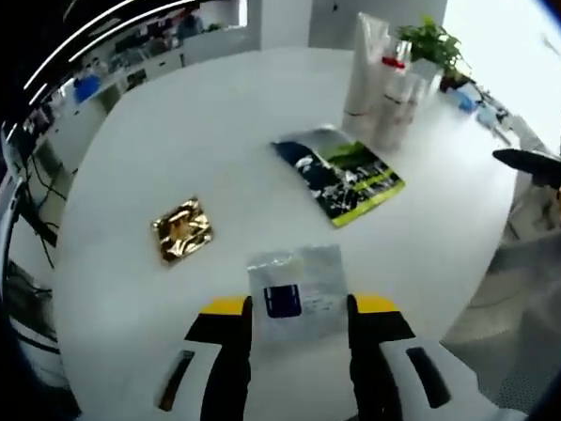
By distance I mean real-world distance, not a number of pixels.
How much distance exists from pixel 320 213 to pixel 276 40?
277.1 cm

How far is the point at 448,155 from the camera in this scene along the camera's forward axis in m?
0.268

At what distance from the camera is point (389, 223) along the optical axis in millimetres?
189

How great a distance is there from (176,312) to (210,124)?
0.290 meters

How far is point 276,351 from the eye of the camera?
125 millimetres

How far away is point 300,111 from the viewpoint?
323 millimetres

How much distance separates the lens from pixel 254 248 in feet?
0.582

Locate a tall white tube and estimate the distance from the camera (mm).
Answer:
(366, 63), 189 mm

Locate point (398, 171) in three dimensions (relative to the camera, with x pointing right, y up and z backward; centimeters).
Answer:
(16.1, 5.4, -23.4)

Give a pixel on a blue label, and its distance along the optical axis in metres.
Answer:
(293, 289), 0.123 metres

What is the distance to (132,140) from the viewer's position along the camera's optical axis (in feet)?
1.009

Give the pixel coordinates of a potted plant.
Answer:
[433, 44]

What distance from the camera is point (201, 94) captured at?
0.405m

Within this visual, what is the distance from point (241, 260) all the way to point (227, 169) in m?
0.120

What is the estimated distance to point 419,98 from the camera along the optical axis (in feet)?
0.643

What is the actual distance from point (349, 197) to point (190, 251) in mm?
172

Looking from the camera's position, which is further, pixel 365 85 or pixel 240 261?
pixel 365 85

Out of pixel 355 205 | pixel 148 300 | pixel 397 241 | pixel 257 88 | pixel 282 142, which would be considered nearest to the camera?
pixel 148 300

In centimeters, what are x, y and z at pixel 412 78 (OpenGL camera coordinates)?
(16.6, 17.1, -17.0)

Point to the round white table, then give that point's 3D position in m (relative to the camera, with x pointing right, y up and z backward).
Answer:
(199, 140), at (-0.127, 0.109, -0.280)

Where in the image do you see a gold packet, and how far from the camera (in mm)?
(183,230), 189 mm

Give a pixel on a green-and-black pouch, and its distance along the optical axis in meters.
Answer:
(340, 176), 0.222 meters

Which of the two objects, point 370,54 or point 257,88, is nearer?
point 370,54
